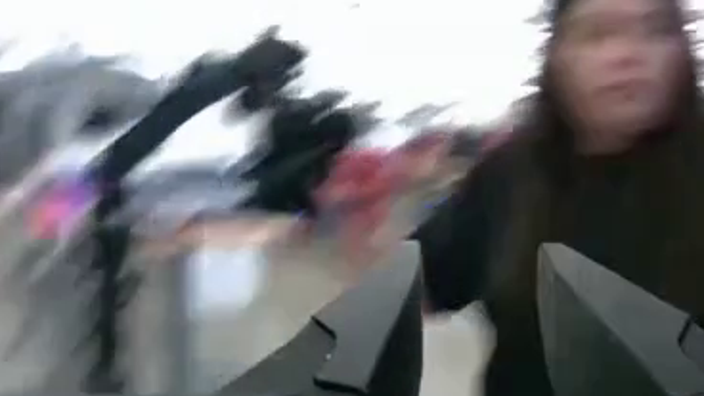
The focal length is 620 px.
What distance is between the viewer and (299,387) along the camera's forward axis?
0.201ft

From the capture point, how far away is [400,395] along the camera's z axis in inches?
2.97

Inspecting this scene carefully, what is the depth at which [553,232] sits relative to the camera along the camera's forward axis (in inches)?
24.16

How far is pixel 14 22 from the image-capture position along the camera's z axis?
259.2cm
